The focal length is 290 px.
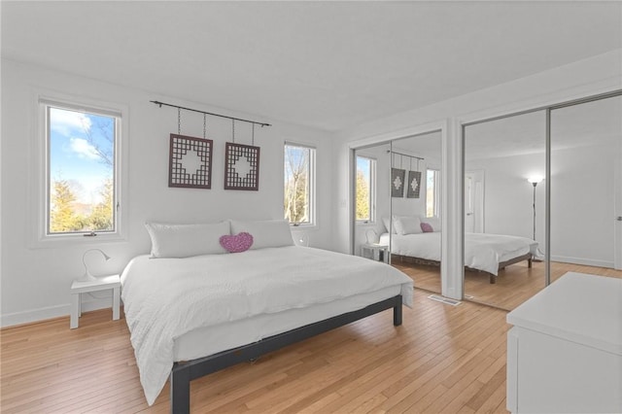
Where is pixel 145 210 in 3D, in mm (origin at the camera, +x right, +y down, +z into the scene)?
(-1966, 40, 3467)

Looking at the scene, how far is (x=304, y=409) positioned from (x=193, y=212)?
9.25 ft

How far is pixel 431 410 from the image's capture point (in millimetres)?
1668

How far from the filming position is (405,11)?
202cm

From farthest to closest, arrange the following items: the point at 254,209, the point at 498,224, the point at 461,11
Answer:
the point at 254,209, the point at 498,224, the point at 461,11

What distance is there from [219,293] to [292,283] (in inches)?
20.7

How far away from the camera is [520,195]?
321cm

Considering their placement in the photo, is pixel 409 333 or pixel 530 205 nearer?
pixel 409 333

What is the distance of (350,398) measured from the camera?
5.81ft

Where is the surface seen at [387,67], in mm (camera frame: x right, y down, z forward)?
(740, -1353, 2834)

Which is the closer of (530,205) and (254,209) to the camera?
(530,205)

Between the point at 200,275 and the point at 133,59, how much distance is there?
2.09 m

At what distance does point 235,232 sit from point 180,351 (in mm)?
2081

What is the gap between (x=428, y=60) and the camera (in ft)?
8.87

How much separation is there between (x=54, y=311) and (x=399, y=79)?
4287 millimetres

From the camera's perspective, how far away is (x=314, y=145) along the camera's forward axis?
5.09 meters

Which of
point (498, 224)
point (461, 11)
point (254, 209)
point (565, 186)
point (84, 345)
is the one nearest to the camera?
point (461, 11)

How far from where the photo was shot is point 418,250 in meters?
4.10

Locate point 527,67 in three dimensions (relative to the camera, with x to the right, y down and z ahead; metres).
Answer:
(2.09, -1.35, 2.82)

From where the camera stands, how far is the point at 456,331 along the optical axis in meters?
2.69

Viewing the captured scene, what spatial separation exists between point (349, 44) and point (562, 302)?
227 centimetres

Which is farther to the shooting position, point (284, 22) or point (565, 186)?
point (565, 186)

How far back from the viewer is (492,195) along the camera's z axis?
346 cm
